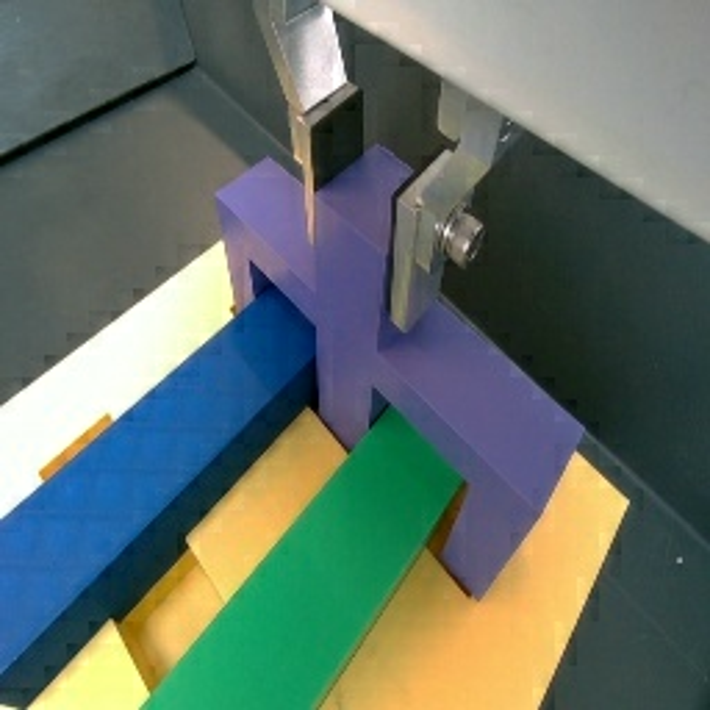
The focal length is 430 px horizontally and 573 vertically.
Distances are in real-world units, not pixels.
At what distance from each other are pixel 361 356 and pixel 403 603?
0.251ft

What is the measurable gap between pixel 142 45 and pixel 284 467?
371 mm

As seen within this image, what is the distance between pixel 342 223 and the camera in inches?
5.30

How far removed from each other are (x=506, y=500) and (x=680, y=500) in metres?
0.186

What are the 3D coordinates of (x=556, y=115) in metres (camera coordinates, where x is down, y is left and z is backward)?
(-0.028, -0.033, -0.067)

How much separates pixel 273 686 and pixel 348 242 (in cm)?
10.6

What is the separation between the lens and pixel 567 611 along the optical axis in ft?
0.570

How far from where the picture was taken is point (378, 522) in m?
0.158

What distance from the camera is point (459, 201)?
0.111 meters

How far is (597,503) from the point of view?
196mm

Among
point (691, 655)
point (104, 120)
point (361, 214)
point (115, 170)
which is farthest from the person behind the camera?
point (104, 120)

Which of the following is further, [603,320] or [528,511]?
[603,320]

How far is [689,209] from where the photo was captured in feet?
0.200

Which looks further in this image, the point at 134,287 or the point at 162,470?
the point at 134,287

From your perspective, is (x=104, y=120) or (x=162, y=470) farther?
(x=104, y=120)

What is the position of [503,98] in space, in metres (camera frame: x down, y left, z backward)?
(-0.032, -0.026, -0.072)

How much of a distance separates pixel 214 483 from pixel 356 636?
72 mm

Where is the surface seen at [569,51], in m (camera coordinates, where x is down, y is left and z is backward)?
(-0.033, -0.032, -0.062)

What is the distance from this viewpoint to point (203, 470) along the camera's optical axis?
0.164 meters

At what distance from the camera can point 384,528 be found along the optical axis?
15.8 centimetres

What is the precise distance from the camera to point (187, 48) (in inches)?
16.75

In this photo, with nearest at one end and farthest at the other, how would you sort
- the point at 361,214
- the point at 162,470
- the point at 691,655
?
1. the point at 361,214
2. the point at 162,470
3. the point at 691,655

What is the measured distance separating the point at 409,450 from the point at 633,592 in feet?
0.521
